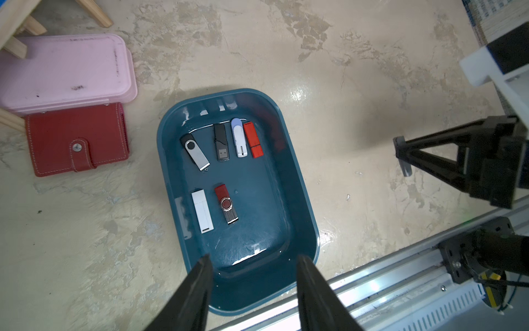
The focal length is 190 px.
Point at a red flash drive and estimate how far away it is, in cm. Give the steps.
Pixel: (252, 138)
Opposite edges: (246, 122), (259, 156)
Size in the image = √((259 − 246)² + (156 − 122)²) = 36 px
True size ≈ 5.6 cm
Depth = focal length × true size / size in the image = 190 × 5.6 / 36 = 29.6 cm
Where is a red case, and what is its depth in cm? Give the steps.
Pixel: (91, 127)
Opposite edges: (73, 108), (81, 170)
Size in the image = √((81 − 73)² + (170 − 108)²) = 63 px
True size ≈ 7.9 cm
Depth = focal length × true size / size in the image = 190 × 7.9 / 63 = 23.8 cm
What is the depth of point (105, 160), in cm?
24.4
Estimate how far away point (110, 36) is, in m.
0.258
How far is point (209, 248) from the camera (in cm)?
26.6
